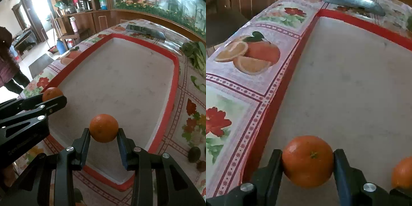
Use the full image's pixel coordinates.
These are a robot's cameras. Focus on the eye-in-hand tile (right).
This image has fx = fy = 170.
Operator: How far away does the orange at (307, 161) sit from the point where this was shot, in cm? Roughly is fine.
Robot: 10 cm
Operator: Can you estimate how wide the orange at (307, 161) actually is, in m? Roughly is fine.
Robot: 0.03 m
